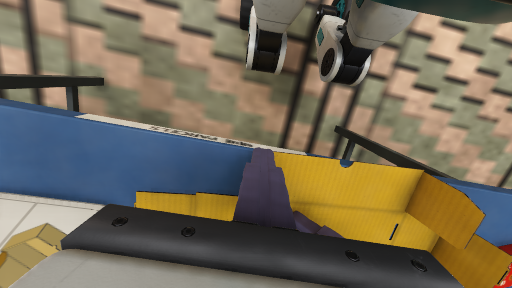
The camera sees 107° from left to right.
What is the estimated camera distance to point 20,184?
24.6 cm

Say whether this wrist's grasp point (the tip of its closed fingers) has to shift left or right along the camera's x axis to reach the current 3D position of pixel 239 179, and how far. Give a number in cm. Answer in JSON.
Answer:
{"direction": "left", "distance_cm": 3.0}

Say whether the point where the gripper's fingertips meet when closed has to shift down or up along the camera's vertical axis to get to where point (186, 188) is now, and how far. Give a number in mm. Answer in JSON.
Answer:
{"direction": "down", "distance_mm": 46}

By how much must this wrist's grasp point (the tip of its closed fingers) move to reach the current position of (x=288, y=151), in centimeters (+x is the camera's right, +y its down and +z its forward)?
(4.0, -0.5, 7.0)

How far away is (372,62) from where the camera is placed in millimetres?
985

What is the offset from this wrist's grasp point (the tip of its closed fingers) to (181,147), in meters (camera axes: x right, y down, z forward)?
(-0.102, -0.011, 0.039)

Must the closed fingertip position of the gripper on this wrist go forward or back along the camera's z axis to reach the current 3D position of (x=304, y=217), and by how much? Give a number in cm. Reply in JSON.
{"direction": "forward", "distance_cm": 6.3}

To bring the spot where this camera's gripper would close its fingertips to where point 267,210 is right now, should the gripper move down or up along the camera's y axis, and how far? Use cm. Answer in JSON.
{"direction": "down", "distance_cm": 2.0}

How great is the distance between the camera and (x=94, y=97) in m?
0.94

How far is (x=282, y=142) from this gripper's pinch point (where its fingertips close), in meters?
0.89

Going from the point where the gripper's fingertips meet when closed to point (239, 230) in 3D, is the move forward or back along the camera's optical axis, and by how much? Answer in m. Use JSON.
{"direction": "back", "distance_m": 0.136}

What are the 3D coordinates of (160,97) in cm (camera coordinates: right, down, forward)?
(-47.9, -23.3, 96.1)

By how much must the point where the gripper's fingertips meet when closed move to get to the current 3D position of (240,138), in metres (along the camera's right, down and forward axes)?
(-0.092, -0.046, 0.852)

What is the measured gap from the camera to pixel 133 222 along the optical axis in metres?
0.07

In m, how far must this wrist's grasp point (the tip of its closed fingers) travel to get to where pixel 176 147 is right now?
0.12

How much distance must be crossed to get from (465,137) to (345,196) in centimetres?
144.6

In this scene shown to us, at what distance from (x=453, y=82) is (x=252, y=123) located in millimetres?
1126

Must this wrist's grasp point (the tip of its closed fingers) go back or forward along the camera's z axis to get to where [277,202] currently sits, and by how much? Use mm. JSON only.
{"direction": "back", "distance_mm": 97}

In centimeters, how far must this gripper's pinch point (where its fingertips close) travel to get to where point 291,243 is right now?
14.0

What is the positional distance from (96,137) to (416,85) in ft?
4.51
